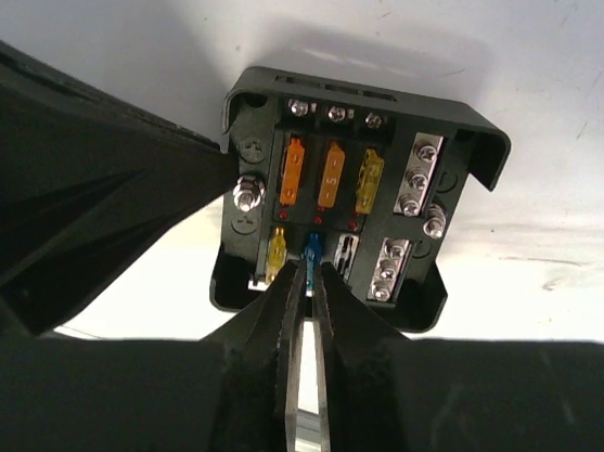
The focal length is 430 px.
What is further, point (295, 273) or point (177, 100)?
point (177, 100)

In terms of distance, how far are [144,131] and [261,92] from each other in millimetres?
35

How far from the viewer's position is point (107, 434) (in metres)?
0.030

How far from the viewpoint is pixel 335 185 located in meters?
0.145

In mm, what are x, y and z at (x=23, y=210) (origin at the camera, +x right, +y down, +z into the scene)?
(-67, -4, 103)

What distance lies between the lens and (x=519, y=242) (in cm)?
19.0

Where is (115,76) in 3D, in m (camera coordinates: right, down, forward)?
(-0.067, -0.054, 0.153)

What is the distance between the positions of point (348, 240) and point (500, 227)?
0.076m

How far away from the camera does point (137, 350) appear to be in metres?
0.034

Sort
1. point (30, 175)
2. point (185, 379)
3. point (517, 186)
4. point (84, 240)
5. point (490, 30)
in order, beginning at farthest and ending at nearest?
point (517, 186) > point (490, 30) > point (84, 240) > point (30, 175) > point (185, 379)

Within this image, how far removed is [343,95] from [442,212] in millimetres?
59

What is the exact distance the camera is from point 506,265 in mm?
197

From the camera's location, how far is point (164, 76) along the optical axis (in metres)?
0.153

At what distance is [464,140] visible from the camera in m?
0.145

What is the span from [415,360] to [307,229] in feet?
0.405

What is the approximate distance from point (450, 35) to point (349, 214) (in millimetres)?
72

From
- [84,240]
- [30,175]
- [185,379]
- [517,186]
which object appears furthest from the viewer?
[517,186]

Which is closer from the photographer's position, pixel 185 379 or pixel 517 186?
pixel 185 379

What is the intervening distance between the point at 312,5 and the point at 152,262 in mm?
129

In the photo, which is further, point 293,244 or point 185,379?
point 293,244

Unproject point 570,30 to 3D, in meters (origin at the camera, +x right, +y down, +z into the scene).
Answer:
(0.094, -0.068, 0.143)

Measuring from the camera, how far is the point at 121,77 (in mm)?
153

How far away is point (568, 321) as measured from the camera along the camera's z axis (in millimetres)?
216
